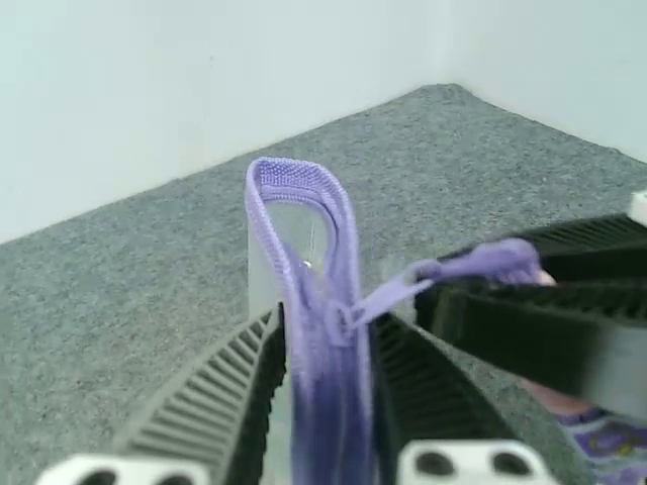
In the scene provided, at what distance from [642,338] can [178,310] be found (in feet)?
1.193

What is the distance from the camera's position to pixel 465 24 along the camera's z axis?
2.091 ft

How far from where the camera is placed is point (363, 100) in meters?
0.670

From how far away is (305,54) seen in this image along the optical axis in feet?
1.861

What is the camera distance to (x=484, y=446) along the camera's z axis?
0.077 meters

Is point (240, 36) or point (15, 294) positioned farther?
point (240, 36)

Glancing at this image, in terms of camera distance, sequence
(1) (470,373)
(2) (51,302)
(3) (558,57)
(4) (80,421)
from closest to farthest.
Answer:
(4) (80,421) < (1) (470,373) < (2) (51,302) < (3) (558,57)

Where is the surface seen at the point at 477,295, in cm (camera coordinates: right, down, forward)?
(3.5, 1.2, 10.2)

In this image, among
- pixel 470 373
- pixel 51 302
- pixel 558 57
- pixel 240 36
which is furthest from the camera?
pixel 558 57

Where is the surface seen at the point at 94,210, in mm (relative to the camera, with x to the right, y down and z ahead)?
(-248, -35, 501)

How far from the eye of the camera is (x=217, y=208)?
0.508 meters

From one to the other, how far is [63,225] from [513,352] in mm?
495

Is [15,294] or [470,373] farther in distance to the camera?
[15,294]

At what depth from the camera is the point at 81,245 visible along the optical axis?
1.500 feet

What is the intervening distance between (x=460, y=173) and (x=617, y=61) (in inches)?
8.09

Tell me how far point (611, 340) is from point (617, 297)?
0.039 ft

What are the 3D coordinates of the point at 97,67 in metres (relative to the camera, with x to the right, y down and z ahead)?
(-0.213, -0.166, 0.435)

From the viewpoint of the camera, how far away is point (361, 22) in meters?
0.593

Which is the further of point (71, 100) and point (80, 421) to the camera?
point (71, 100)

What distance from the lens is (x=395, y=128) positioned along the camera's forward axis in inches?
25.39

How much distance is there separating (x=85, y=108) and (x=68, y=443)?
0.307 metres

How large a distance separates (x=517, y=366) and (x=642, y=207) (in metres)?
0.066

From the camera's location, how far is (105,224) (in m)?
0.483
